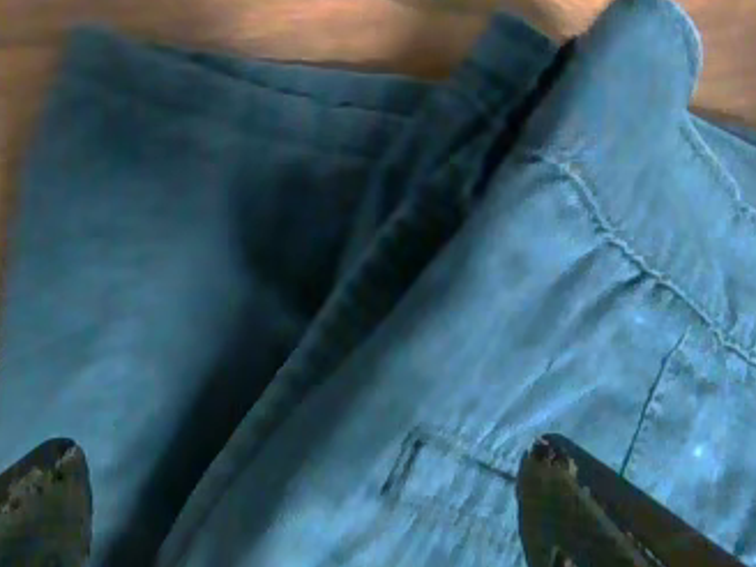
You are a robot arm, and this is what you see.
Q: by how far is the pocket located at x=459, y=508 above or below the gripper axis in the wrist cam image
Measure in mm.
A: 80mm down
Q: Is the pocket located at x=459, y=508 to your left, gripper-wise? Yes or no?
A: no
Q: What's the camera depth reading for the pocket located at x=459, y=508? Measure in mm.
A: 190mm
